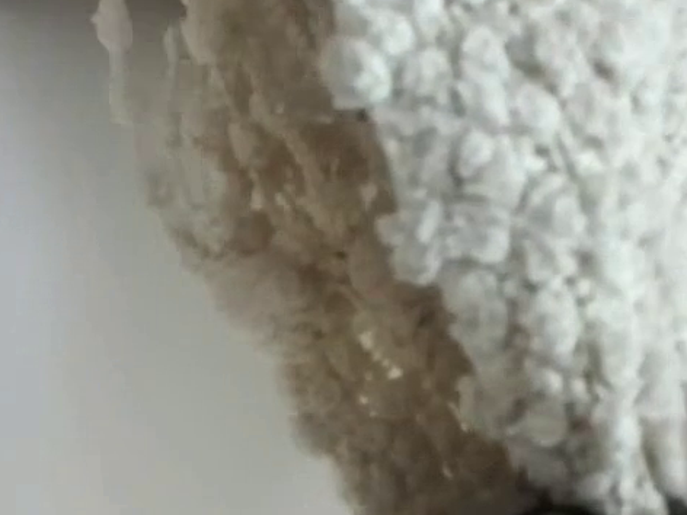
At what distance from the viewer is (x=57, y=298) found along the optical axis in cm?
58.5

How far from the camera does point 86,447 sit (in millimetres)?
559

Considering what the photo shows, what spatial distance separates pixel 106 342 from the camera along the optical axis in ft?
1.910

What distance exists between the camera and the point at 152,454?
0.564 metres

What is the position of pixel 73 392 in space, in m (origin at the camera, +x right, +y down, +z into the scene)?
(-0.144, 0.072, 0.569)

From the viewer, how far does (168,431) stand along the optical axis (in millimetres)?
569

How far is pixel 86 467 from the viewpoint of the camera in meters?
0.555

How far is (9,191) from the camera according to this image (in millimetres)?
602

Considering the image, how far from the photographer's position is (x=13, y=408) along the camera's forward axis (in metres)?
0.560

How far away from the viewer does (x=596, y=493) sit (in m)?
0.128
